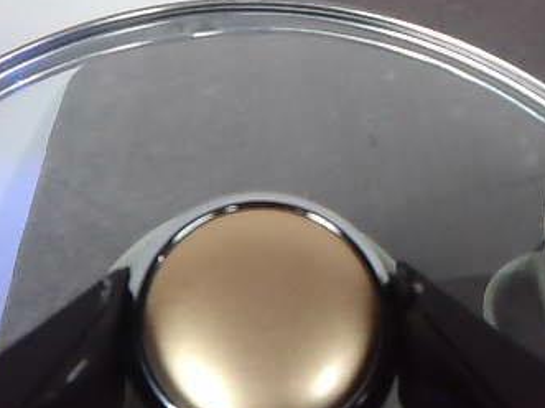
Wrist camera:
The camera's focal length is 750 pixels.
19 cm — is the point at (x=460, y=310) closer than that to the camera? yes
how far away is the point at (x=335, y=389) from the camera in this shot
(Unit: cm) approximately 11 cm
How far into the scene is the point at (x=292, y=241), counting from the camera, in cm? approximately 11 cm
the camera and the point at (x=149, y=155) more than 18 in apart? yes
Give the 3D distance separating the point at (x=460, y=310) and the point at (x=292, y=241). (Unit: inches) approximately 1 in
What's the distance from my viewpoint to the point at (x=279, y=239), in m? approximately 0.11 m
